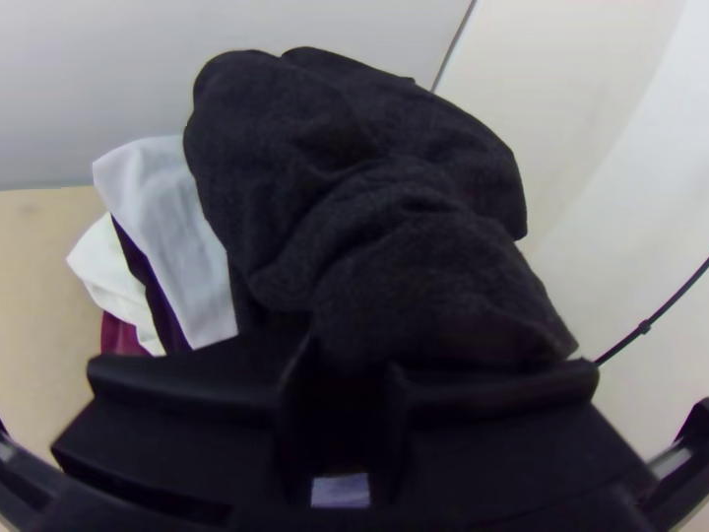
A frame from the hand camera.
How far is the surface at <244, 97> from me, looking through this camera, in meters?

0.104 m.

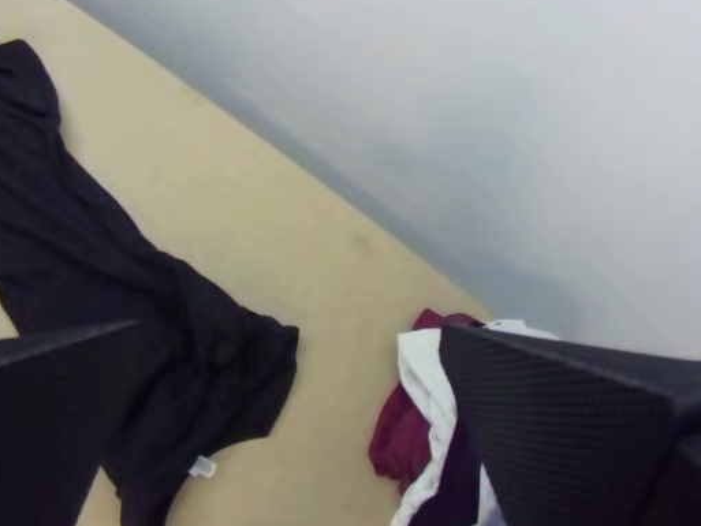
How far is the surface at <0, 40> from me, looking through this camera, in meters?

0.494 m.

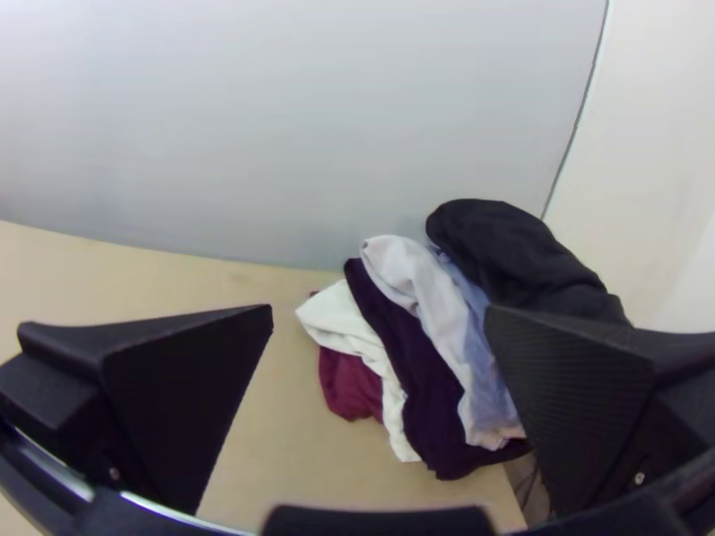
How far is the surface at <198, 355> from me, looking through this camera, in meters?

0.070 m.

